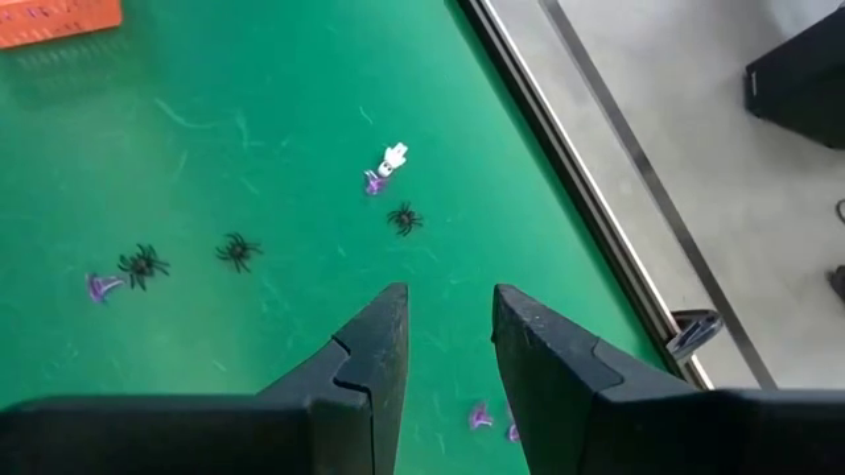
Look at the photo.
Q: Sweeping the small purple trinket at (479, 417) farther from the black spider at (239, 250): fingers go on which side of the small purple trinket at (479, 417), right or left, in the camera view?
A: Left.
Q: Would panning the wrist camera slightly right bring the orange tray at (36, 20) nearer the image centre?
A: No.
Q: If a card slides sideways across the lens and the black spider at (239, 250) is still visible after the small purple trinket at (479, 417) is hidden, which side did the card come from, left or right?
A: Right.
Q: If y increases upward from the bottom of the image, is the y of the black spider at (239, 250) minus the y of the small purple trinket at (479, 417) positive or negative?
A: Positive.
